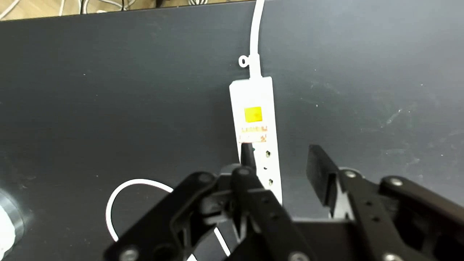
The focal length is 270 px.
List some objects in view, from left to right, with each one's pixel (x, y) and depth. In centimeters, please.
1. white cable: [166, 188], 42.6 cm
2. white power strip: [252, 99], 31.8 cm
3. white cable: [253, 60], 31.5 cm

